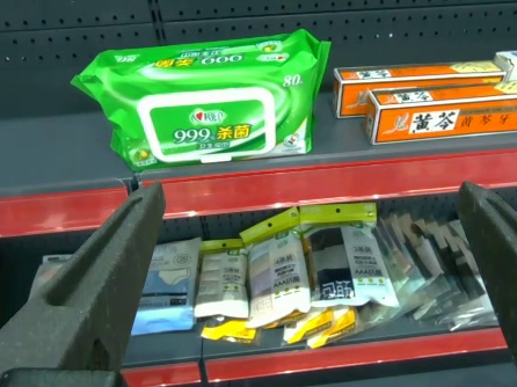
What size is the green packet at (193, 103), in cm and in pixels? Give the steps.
Physical size ~ 18.8 cm
Edges: (104, 113), (318, 90)
Size in the image = sqrt((318 - 104)**2 + (113 - 90)**2) = 215 px
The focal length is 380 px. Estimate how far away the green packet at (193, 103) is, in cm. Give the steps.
Distance = focal length * physical size / size in the image = 380 * 18.8 / 215 = 33.2 cm
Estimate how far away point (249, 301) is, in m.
0.740
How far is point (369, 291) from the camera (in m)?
0.683
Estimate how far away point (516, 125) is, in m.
0.409
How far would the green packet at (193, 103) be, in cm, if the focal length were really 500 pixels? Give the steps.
Distance = focal length * physical size / size in the image = 500 * 18.8 / 215 = 43.7 cm
